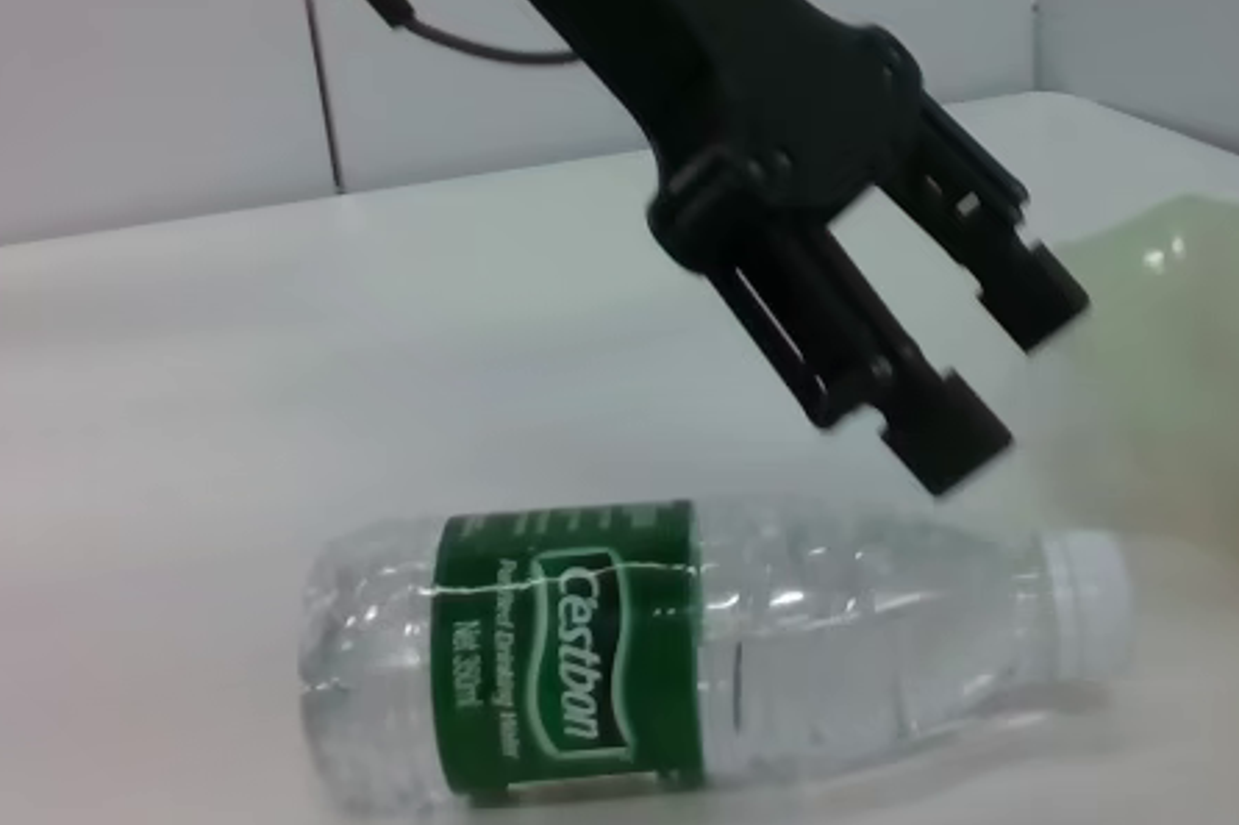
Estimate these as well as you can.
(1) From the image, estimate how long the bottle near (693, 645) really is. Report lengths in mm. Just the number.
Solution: 176
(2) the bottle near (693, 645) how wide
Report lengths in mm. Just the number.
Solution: 59
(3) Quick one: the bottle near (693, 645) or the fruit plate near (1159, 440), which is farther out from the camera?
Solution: fruit plate
